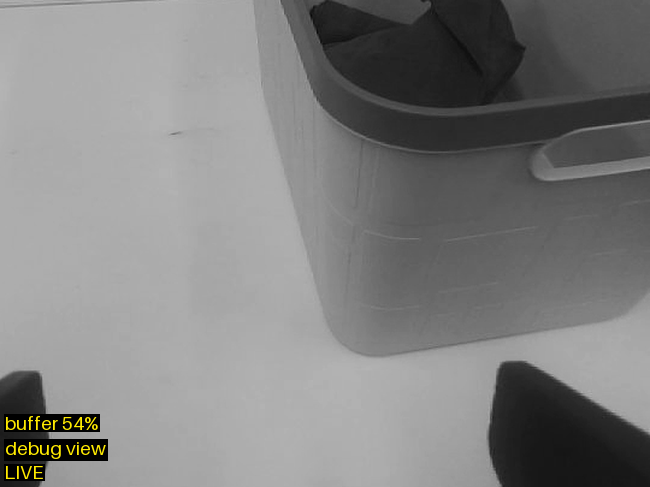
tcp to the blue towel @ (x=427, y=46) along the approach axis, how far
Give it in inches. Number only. 14.3
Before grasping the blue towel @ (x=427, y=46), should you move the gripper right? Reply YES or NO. YES
